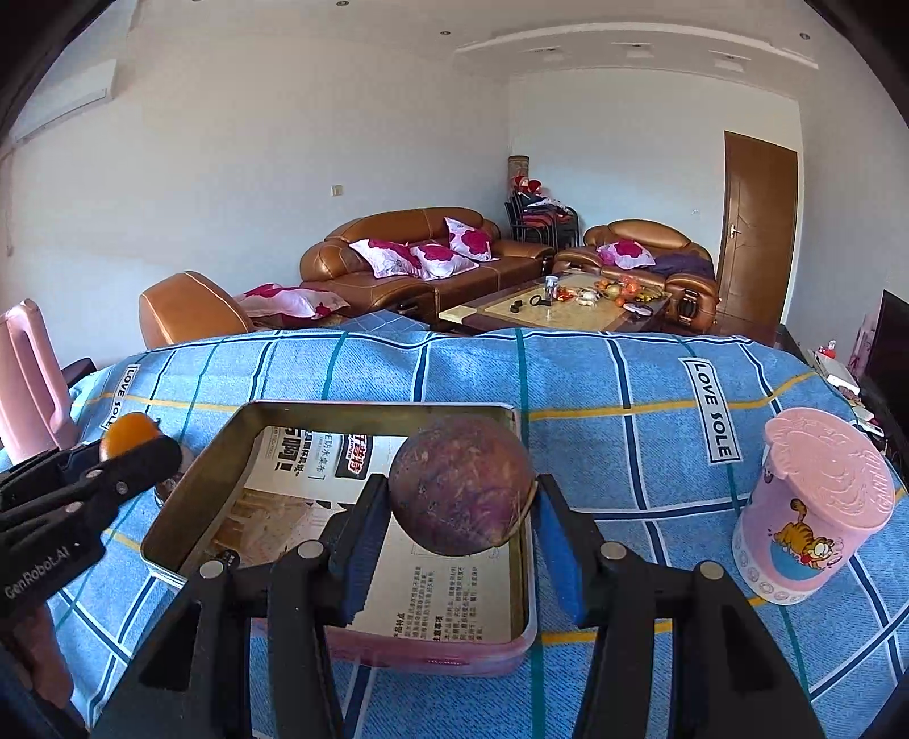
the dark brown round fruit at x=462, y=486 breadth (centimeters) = 5
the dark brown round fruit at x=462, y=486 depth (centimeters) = 10
